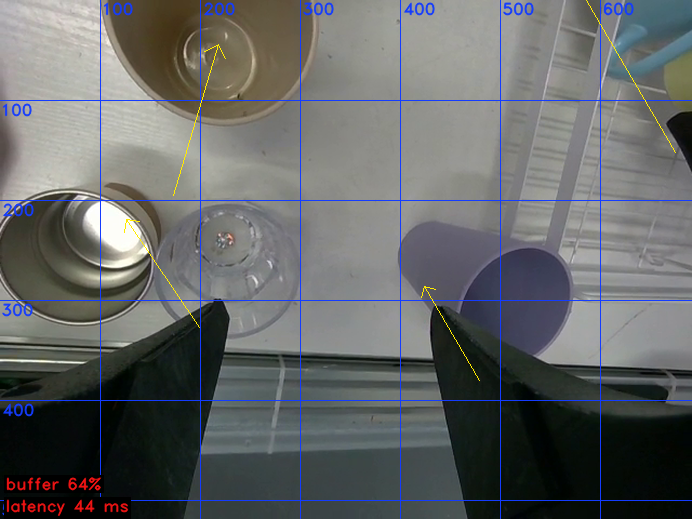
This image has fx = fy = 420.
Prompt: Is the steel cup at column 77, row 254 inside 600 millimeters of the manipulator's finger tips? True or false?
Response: true

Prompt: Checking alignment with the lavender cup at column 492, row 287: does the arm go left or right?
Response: right

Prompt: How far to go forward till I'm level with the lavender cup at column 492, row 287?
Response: 118 millimeters

